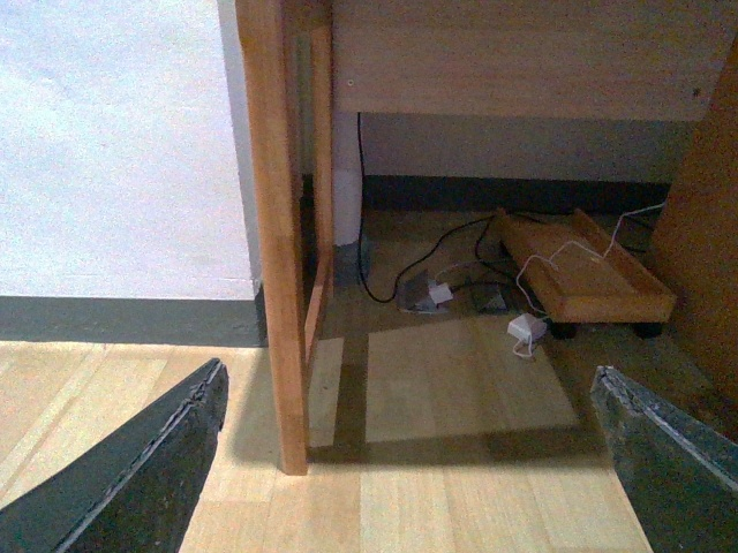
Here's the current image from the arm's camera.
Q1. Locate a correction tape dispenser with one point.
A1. This photo doesn't show any correction tape dispenser.

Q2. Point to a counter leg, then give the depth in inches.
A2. x=277, y=230, 18.1 in

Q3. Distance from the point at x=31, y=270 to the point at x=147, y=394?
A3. roughly 12.7 in

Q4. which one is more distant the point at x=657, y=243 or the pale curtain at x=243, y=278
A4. I can't spot any pale curtain.

